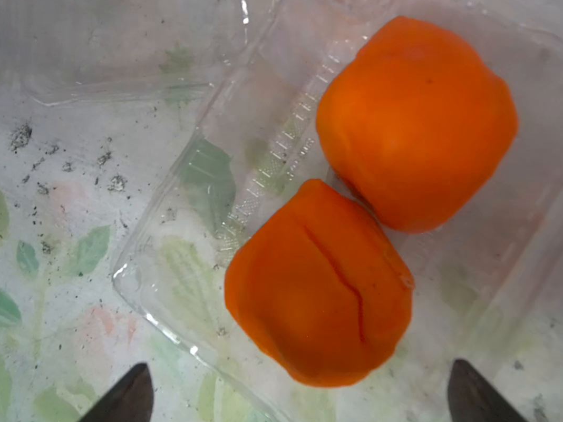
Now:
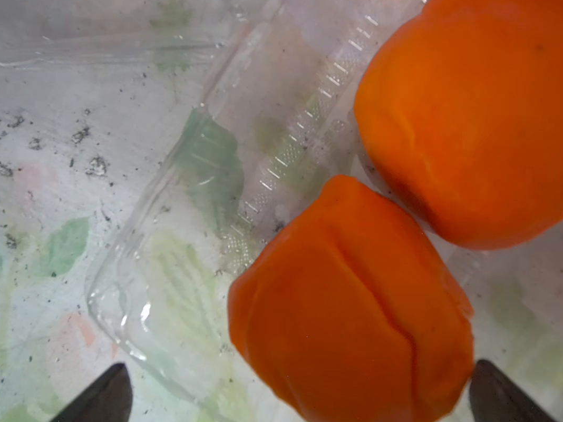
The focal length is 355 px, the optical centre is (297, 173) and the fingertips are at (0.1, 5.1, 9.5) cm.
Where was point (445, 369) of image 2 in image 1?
[387, 319]
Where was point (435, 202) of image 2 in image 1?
[369, 194]
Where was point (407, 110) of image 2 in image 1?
[345, 127]
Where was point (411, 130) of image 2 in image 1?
[348, 142]
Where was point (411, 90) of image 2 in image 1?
[349, 111]
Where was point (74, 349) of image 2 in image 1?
[97, 337]
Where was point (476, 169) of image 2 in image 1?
[394, 170]
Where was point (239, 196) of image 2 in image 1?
[231, 203]
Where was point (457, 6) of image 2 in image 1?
[383, 50]
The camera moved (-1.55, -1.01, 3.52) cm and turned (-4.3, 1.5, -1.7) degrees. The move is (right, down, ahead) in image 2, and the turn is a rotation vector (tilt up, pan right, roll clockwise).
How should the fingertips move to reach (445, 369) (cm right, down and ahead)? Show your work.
Same point in image 1: (387, 319)
Lens distortion: small
Without the rotation = (387, 319) rotated by (4.3, -1.5, 1.7) degrees = (371, 290)
Parallax in y = 290 - 369 = -79 px
Pixels from centre = 290 - 173 = 117 px
Depth = (focal length * move down - pixels from centre * move ahead) / parallax = (355 * (-1.01) - 117 * 3.52) / (-79) = (-358.55 - 411.84) / (-79) = -770.39 / (-79) = 9.8 cm
Right of the camera ≈ 4.1 cm
Down from the camera ≈ 5.0 cm
From the fingertips = (right, down, depth) - fingertips = (4.1, 5.0, 9.8) - (0.1, 5.1, 9.5) = (4.0, -0.1, 0.3) cm
Between the fingers? maybe
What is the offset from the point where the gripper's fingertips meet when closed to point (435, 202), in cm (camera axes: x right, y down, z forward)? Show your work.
Same point in image 1: (369, 194)
Lens distortion: small
Without the rotation = (369, 194) rotated by (4.3, -1.5, 1.7) degrees = (359, 169)
Parallax in x = 359 - 435 = -76 px
Pixels from centre = 359 - 297 = 62 px
Depth = (focal length * move right - pixels from centre * move ahead) / parallax = (355 * (-1.55) - 62 * 3.52) / (-76) = (-550.25 - 218.24) / (-76) = -768.49 / (-76) = 10.1 cm
Right of the camera = (x - centre x) * depth / focal length = (435 - 297) * 10.1 / 355 = 3.9 cm
Down from the camera = (y - centre y) * depth / focal length = (202 - 173) * 10.1 / 355 = 0.8 cm
From the fingertips = (right, down, depth) - fingertips = (3.9, 0.8, 10.1) - (0.1, 5.1, 9.5) = (3.8, -4.3, 0.6) cm
Between the fingers? no
